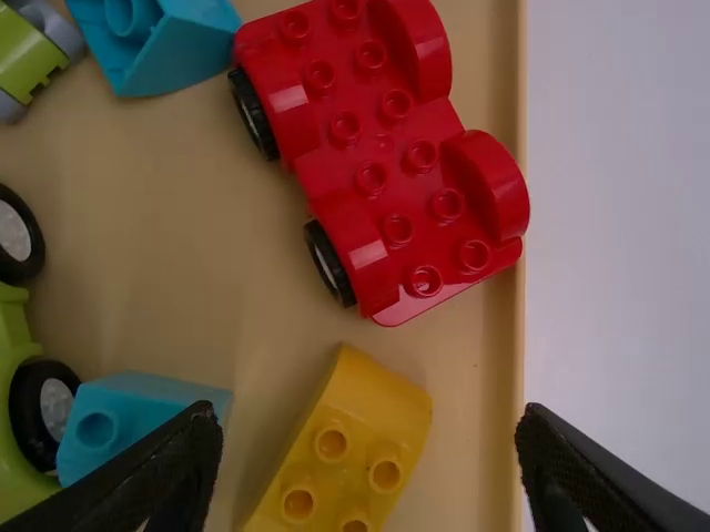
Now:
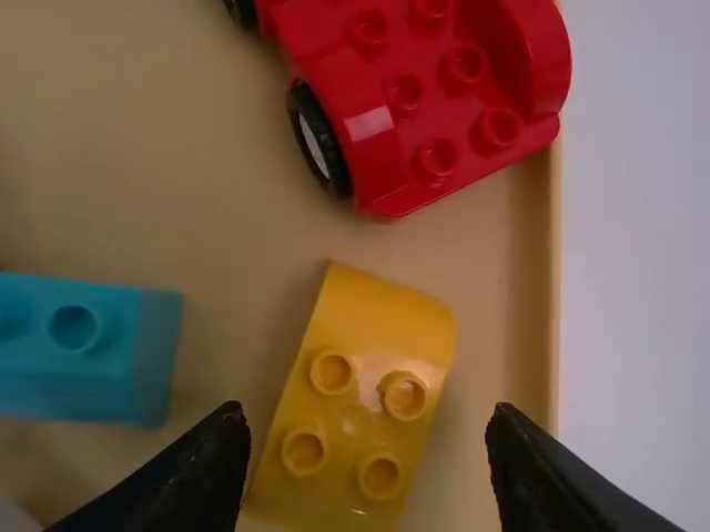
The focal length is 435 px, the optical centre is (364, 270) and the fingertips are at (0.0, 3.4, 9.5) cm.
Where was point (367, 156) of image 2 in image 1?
[367, 280]
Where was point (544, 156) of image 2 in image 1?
[511, 271]
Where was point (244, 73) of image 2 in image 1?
[265, 194]
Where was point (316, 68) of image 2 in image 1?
[326, 208]
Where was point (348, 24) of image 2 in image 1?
[354, 174]
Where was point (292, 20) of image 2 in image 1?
[309, 168]
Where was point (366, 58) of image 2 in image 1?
[368, 201]
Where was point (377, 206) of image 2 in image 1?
[375, 319]
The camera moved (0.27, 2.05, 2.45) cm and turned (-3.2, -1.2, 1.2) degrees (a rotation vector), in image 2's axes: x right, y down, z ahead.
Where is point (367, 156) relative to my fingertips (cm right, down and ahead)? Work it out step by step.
Match in image 1: (367, 280)
Lens distortion: small
Without the rotation = (367, 280) rotated by (3.2, 1.2, -1.2) degrees = (376, 256)
Shift in y = 256 - 156 = 100 px
Pixels from centre = 256 - 270 = -14 px
Depth = (focal length × move down - pixels from centre × move ahead) / shift = (435 × 2.05 - (-14) × 2.45) / 100 = (891.75 - (-34.3)) / 100 = 926.05 / 100 = 9.3 cm
Right of the camera = (x - centre x) × depth / focal length = (367 - 364) × 9.3 / 435 = 0.1 cm
Down from the camera = (y - centre y) × depth / focal length = (156 - 270) × 9.3 / 435 = -2.4 cm
Offset = (right, down, depth) - fingertips = (0.1, -2.4, 9.3) - (0.0, 3.4, 9.5) = (0.1, -5.8, -0.2) cm
Between the fingers? no
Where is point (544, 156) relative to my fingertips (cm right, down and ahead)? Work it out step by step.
Match in image 1: (511, 271)
Lens distortion: small
Without the rotation = (511, 271) rotated by (3.2, 1.2, -1.2) degrees = (521, 243)
Shift in y = 243 - 156 = 87 px
Pixels from centre = 243 - 270 = -27 px
Depth = (focal length × move down - pixels from centre × move ahead) / shift = (435 × 2.05 - (-27) × 2.45) / 87 = (891.75 - (-66.15)) / 87 = 957.9 / 87 = 11.0 cm
Right of the camera = (x - centre x) × depth / focal length = (544 - 364) × 11.0 / 435 = 4.6 cm
Down from the camera = (y - centre y) × depth / focal length = (156 - 270) × 11.0 / 435 = -2.9 cm
Offset = (right, down, depth) - fingertips = (4.6, -2.9, 11.0) - (0.0, 3.4, 9.5) = (4.6, -6.3, 1.5) cm
Between the fingers? no
